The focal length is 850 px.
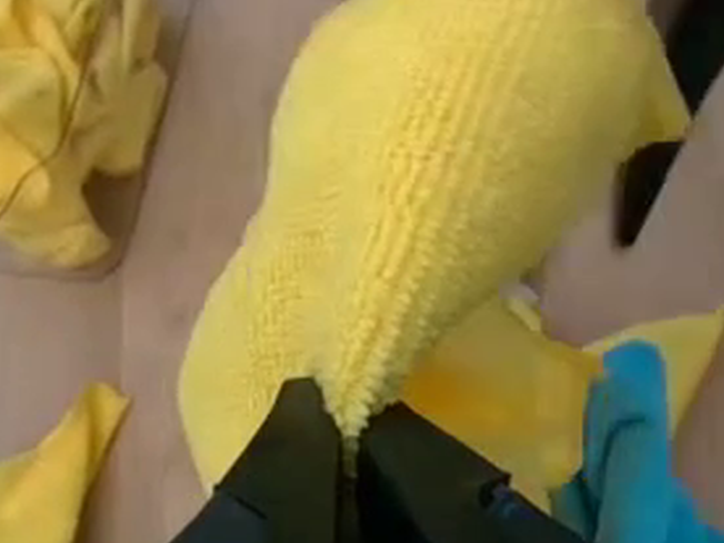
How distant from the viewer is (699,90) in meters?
0.21

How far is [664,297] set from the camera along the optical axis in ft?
1.28

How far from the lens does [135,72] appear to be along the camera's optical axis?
519 millimetres

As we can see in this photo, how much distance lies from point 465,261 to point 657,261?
0.31 metres

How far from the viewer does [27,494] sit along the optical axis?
1.439ft

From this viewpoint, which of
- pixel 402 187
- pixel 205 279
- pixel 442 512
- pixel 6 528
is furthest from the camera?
pixel 205 279

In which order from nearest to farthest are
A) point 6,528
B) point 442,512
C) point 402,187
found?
point 442,512 < point 402,187 < point 6,528

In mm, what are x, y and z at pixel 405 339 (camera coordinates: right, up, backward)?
(5, -8, -99)

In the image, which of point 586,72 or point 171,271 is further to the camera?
point 171,271

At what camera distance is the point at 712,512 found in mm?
355

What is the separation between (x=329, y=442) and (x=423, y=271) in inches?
1.02

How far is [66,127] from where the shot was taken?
0.46 m

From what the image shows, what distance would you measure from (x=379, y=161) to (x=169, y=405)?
38.7 centimetres

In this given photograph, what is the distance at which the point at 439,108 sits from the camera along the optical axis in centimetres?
11.1

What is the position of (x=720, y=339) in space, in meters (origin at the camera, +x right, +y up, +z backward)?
(0.148, -0.029, -0.376)

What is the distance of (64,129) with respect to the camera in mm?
458

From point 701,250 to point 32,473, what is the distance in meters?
0.35

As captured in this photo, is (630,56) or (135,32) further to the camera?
(135,32)

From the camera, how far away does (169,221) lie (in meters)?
0.51

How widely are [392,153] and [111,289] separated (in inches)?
17.12

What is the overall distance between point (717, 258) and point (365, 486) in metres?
0.34

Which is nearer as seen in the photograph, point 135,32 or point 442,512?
point 442,512

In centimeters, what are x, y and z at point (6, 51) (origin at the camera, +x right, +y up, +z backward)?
(-20.3, 12.6, -46.6)
